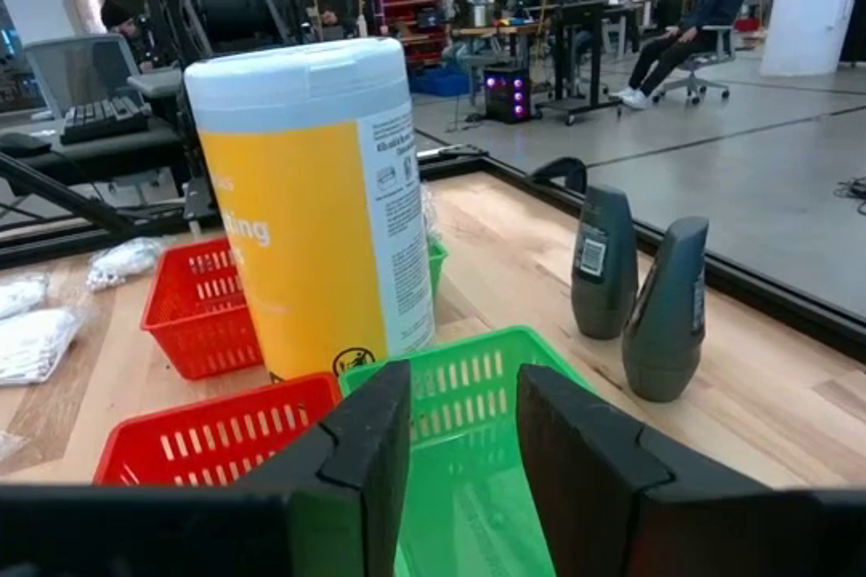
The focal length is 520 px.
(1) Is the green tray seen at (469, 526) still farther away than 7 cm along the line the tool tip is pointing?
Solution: yes
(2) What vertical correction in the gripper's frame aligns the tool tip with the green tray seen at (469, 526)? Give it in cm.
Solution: down 14.0 cm
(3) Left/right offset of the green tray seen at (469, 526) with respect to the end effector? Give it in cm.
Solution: right 1.5 cm
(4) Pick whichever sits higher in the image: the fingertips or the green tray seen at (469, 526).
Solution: the fingertips
